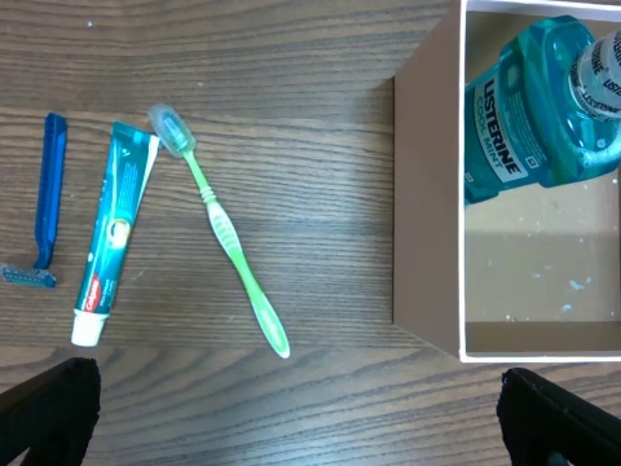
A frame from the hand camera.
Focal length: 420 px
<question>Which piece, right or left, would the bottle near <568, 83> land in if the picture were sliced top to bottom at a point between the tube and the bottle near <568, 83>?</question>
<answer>right</answer>
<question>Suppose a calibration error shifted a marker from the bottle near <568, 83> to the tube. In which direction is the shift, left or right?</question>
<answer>left</answer>
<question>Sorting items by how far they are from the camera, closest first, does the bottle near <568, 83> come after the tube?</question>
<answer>no</answer>
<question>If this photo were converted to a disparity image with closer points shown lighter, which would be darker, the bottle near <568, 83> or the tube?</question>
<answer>the tube</answer>
